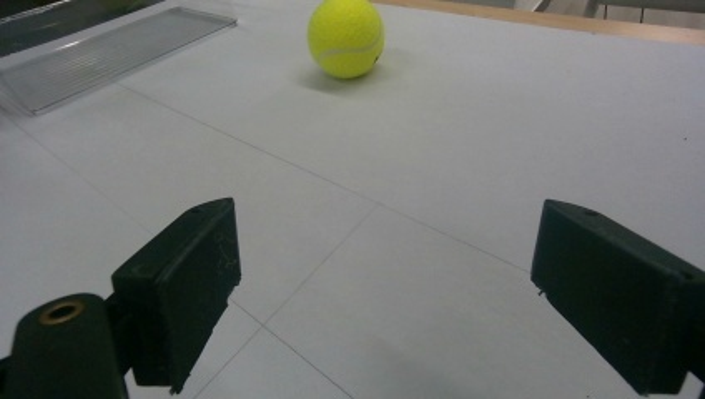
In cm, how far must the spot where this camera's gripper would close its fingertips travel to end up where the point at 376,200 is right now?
10.7

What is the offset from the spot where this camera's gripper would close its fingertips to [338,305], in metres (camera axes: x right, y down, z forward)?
(-0.015, 0.042, 0.061)

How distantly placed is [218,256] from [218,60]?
0.361m

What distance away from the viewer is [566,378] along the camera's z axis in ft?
0.461

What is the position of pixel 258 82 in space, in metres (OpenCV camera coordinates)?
(-0.088, -0.112, 0.342)

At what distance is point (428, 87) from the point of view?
304mm

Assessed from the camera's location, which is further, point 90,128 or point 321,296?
point 90,128

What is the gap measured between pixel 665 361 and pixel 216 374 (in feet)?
0.500

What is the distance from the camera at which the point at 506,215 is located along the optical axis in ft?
0.658

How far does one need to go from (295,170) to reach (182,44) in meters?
0.296

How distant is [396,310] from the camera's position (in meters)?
0.168

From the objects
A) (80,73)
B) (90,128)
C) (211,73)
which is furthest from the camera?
(80,73)

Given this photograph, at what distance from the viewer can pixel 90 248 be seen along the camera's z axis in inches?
8.47

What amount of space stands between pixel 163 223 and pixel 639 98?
343 millimetres

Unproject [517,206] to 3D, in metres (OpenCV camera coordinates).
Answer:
(0.094, 0.004, 0.203)

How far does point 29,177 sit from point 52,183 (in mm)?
26

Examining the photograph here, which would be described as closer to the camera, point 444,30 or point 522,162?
point 522,162

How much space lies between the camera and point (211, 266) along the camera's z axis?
0.080 m

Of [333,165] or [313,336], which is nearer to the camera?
[313,336]

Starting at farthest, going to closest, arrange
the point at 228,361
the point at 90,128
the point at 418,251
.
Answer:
the point at 90,128
the point at 418,251
the point at 228,361

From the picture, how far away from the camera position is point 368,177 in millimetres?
234

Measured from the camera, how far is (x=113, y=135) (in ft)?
0.992

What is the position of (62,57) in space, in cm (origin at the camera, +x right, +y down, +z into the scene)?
(-35.0, -17.4, 43.4)

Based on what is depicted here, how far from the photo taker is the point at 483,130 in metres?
0.256

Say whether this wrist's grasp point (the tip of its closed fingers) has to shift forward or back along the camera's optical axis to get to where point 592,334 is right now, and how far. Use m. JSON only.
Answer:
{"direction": "back", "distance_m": 0.032}

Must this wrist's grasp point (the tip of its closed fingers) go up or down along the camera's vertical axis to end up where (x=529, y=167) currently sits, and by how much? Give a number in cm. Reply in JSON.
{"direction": "up", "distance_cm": 2.9}
